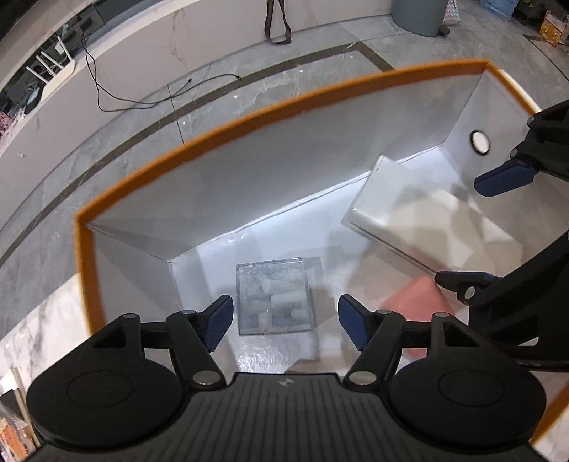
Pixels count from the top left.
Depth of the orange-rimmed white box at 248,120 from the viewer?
11.4 centimetres or so.

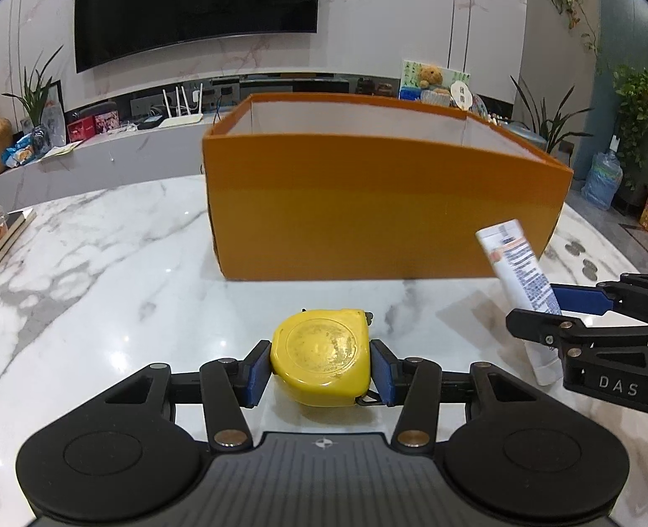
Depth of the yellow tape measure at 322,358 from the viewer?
12.8 centimetres or so.

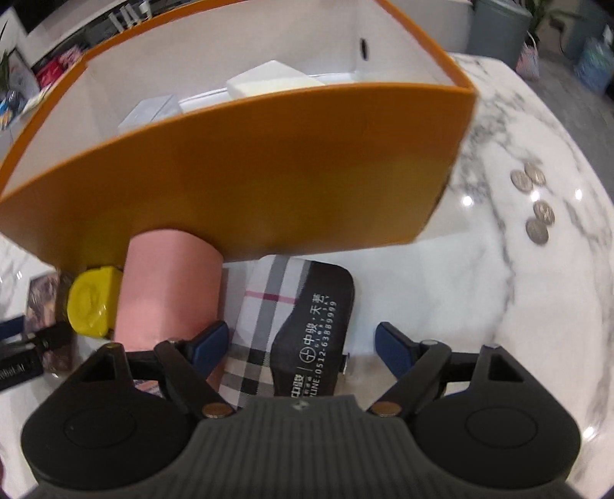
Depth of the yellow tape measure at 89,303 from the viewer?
16.6 centimetres or so.

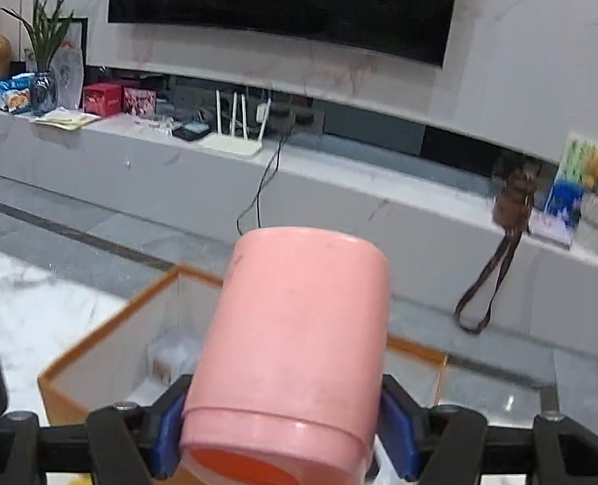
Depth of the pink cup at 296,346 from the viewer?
11.1 centimetres or so.

